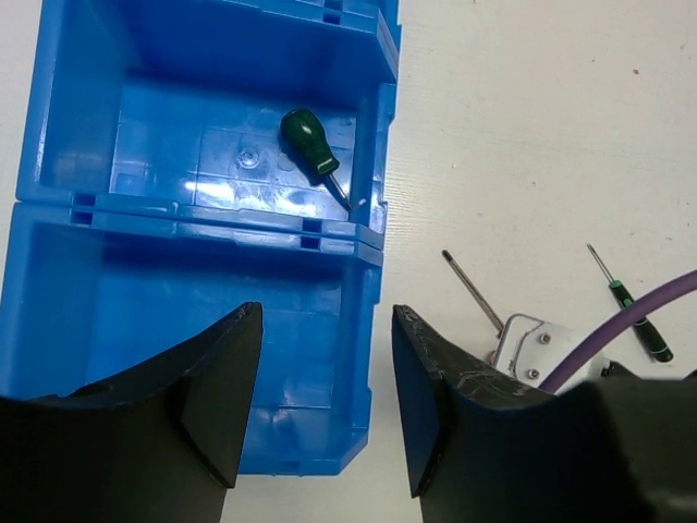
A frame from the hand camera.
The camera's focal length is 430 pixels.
**Assuming grippers parked at each side edge of the image and the closer one picks things up, will the right gripper pick up the blue bin at <163, 97>?**
no

**Which way must the camera pan, left or right, for the blue bin at <163, 97> to leave the frame without ever passing the middle?**
right

